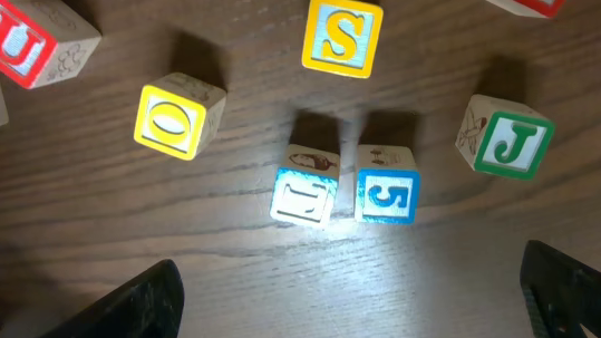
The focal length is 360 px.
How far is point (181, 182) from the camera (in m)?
0.211
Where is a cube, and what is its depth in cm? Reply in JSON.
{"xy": [345, 22], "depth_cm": 14.7}
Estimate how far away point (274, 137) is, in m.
0.199
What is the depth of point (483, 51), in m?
0.178
